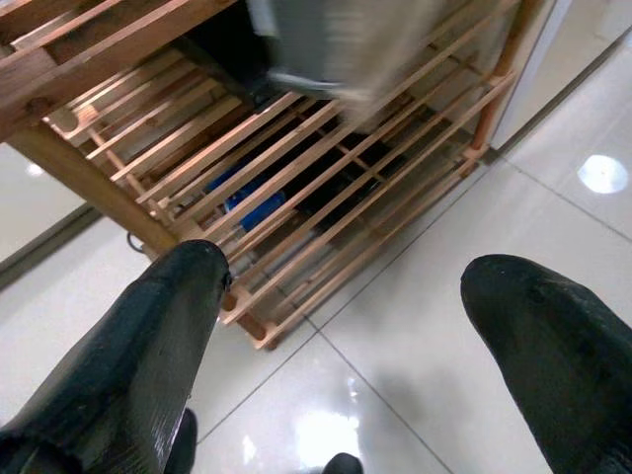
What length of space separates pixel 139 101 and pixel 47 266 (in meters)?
0.618

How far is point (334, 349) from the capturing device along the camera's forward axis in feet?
2.344

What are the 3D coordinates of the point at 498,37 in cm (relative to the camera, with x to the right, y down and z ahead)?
(25.7, -27.5, 55.8)

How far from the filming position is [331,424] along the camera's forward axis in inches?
26.02

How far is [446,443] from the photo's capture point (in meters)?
0.622

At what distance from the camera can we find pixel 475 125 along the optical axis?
0.744m

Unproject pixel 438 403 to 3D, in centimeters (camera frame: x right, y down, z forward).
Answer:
(20.1, 28.4, 64.9)

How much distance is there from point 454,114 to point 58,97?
0.593 metres

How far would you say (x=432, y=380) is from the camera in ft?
2.185

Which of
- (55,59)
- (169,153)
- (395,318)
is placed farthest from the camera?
(395,318)

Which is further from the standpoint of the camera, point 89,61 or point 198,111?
point 198,111

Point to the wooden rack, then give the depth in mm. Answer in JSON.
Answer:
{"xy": [296, 169], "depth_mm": 413}

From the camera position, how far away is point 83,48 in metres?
0.213

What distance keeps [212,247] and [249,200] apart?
0.312 m

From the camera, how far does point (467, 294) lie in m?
0.099

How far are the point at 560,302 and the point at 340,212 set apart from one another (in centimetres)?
57.7

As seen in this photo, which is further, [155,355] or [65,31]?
[65,31]

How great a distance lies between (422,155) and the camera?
618 mm
